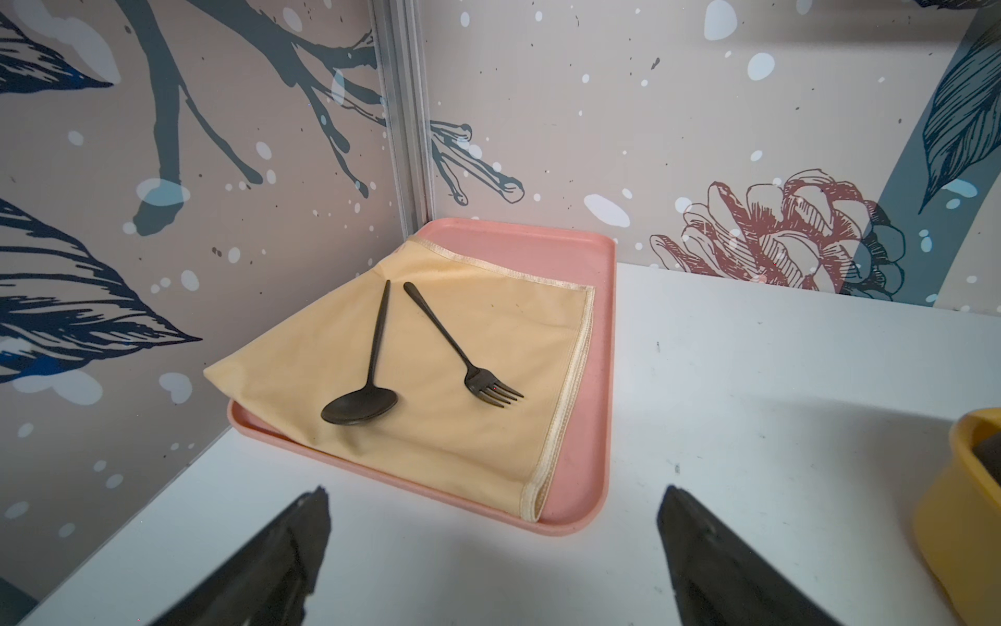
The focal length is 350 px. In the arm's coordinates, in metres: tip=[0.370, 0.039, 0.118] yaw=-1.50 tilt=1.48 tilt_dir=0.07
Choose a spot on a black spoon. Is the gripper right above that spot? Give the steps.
Black spoon: pixel (366, 402)
Spot straight below the gripper: below the image
Offset right in the image ≈ -0.090 m
Offset up in the image ≈ 0.123 m
Image right, in the arm's axes = (cos(yaw), sin(yaw)) = (cos(-1.50), sin(-1.50)) = (0.071, -0.997)
Image up, in the arm's axes = (-sin(yaw), cos(yaw)) = (0.997, 0.071)
Move = offset right × image right + offset up × image up = -0.090 × (0.071, -0.997) + 0.123 × (0.997, 0.071) = (0.116, 0.098) m
New position = tip + move = (0.370, 0.039) + (0.116, 0.098) = (0.486, 0.137) m
Distance to move = √(0.116² + 0.098²) = 0.152 m
Lined up (within 0.02 m)? 0.152 ≥ 0.02, so no
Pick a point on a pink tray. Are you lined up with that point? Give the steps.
Pink tray: pixel (564, 255)
Spot straight below the gripper: below the image
Offset right in the image ≈ 0.093 m
Offset up in the image ≈ 0.362 m
Image right, in the arm's axes = (cos(yaw), sin(yaw)) = (cos(-1.50), sin(-1.50)) = (0.071, -0.997)
Image up, in the arm's axes = (-sin(yaw), cos(yaw)) = (0.997, 0.071)
Move = offset right × image right + offset up × image up = 0.093 × (0.071, -0.997) + 0.362 × (0.997, 0.071) = (0.368, -0.067) m
New position = tip + move = (0.370, 0.039) + (0.368, -0.067) = (0.738, -0.028) m
Distance to move = √(0.368² + (-0.067)²) = 0.374 m
Lined up (within 0.02 m)? 0.374 ≥ 0.02, so no
